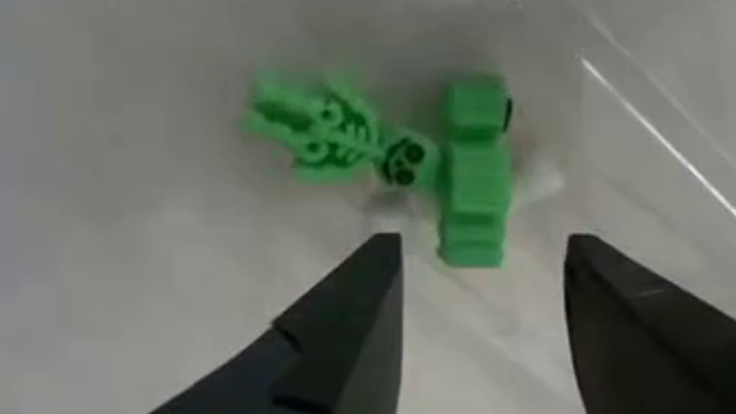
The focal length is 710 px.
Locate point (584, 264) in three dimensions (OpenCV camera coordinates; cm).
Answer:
(2.9, 0.8, 9.5)

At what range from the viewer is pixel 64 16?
122 mm

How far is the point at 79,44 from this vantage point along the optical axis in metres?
0.124

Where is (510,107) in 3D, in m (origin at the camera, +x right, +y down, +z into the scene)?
(0.027, -0.019, 0.131)

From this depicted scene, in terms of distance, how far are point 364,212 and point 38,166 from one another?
5.9 cm

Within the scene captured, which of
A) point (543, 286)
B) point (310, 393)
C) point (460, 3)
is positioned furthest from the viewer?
point (543, 286)

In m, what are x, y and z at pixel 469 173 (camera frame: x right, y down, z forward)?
(0.018, -0.006, 0.123)

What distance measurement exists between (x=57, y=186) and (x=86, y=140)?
10 millimetres

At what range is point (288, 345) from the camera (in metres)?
0.073

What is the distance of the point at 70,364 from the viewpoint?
144mm

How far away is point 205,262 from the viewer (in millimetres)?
140

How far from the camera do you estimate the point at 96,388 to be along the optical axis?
0.147 metres

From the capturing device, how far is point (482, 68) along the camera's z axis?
131 millimetres

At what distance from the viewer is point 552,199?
0.465ft

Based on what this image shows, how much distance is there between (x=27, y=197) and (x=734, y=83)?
0.137 m

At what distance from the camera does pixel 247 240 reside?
13.9cm

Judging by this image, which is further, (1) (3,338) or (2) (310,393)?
(1) (3,338)

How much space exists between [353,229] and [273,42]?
0.128 ft

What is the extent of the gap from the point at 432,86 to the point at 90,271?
0.072 metres

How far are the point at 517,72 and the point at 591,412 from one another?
6.5 cm

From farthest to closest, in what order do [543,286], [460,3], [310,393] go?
1. [543,286]
2. [460,3]
3. [310,393]

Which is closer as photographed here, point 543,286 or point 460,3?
point 460,3

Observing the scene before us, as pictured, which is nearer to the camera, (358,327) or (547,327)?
(358,327)
